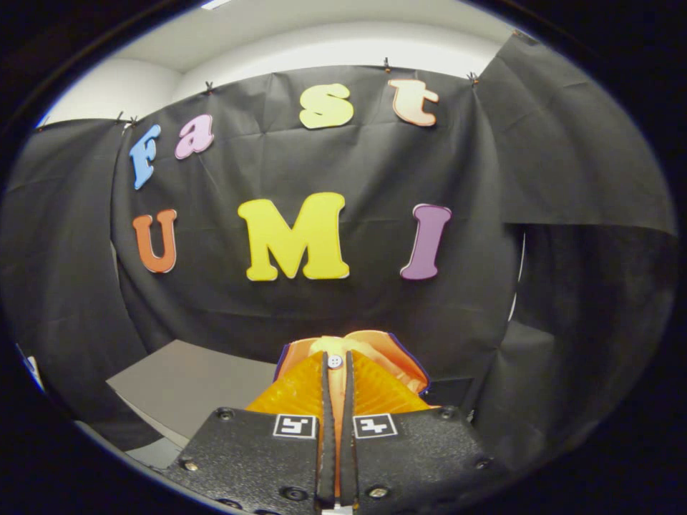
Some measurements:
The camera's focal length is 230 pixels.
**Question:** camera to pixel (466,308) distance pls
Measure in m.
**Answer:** Estimated at 0.813 m.

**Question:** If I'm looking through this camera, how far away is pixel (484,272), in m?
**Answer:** I'd estimate 0.782 m.

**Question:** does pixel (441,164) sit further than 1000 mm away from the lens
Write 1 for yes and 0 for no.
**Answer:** 0

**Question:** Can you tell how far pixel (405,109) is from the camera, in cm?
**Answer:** About 69.1 cm.

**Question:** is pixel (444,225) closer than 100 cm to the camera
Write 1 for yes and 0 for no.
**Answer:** 1

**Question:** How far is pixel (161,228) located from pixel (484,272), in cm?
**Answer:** The distance is about 139.0 cm.

